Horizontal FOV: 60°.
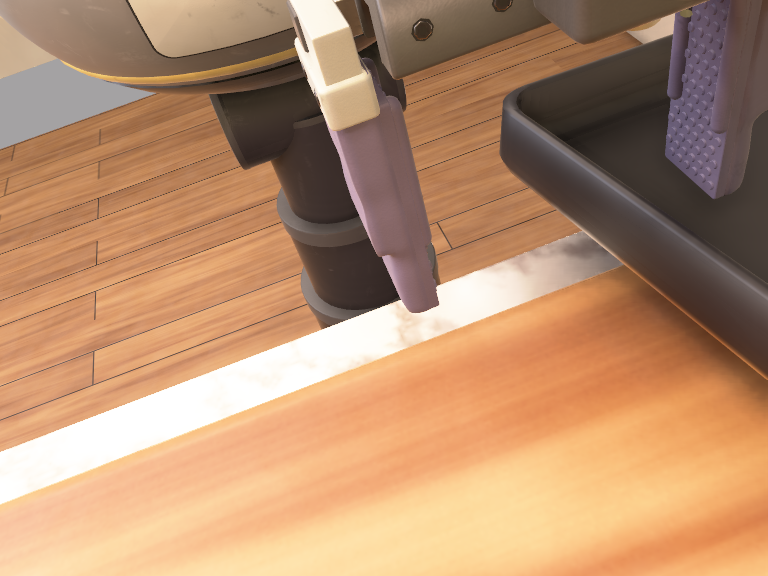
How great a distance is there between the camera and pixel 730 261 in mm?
177

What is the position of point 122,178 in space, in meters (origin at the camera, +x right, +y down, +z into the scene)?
(-0.839, -0.351, 2.120)

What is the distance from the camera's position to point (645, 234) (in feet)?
0.654

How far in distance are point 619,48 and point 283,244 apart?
46.39 inches

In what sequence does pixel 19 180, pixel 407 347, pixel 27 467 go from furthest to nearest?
pixel 19 180 > pixel 27 467 > pixel 407 347

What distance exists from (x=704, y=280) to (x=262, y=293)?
4.876 feet

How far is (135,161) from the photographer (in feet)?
7.129

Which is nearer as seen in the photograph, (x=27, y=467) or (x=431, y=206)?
(x=27, y=467)

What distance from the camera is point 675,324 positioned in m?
0.214

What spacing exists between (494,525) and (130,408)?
164 millimetres

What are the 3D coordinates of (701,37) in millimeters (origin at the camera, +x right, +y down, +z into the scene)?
(91, -72, 190)

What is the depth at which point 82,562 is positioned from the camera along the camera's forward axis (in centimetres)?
20.3

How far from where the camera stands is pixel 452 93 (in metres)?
2.029

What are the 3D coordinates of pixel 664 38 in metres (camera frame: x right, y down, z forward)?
(0.115, -0.103, 0.272)

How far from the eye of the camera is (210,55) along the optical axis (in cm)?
34.1

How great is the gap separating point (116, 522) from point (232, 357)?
131.9 centimetres

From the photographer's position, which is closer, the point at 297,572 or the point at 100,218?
the point at 297,572

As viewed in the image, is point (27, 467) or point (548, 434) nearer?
point (548, 434)

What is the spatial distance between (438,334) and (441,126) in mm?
1738

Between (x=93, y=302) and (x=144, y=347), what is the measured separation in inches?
10.46

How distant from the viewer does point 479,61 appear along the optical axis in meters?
2.119

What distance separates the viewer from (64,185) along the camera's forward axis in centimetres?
217.0

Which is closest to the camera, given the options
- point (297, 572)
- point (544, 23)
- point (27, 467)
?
point (544, 23)
